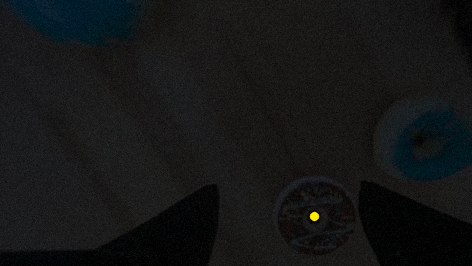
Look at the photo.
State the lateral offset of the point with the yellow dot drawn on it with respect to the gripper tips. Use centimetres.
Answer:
2.1 cm right
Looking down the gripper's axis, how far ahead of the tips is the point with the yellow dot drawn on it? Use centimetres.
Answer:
about 3.9 cm
